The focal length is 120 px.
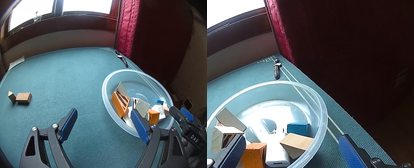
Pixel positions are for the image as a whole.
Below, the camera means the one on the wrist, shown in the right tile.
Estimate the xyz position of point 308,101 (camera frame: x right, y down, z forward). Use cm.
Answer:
(-0.4, 3.3, 23.6)

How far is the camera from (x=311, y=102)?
0.23m

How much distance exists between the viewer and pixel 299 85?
24.6 centimetres

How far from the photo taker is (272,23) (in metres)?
0.52

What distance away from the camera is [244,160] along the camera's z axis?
0.12 m

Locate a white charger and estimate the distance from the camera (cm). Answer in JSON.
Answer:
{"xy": [276, 157], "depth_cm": 12.7}

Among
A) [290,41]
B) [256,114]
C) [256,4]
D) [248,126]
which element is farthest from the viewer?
[256,4]

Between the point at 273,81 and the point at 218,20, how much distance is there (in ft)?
2.28

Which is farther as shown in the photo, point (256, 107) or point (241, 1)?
point (241, 1)

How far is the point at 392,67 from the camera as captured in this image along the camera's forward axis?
751mm

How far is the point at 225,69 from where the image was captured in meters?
0.56

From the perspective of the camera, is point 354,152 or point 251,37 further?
point 251,37

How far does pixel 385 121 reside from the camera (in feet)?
2.83

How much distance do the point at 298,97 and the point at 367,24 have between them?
1.790 ft

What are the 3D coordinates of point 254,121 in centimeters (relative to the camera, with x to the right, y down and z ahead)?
(-10.9, 7.3, 21.6)

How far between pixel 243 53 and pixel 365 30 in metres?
0.64

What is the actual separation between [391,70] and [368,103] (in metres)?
0.31

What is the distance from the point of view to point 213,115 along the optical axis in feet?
0.64
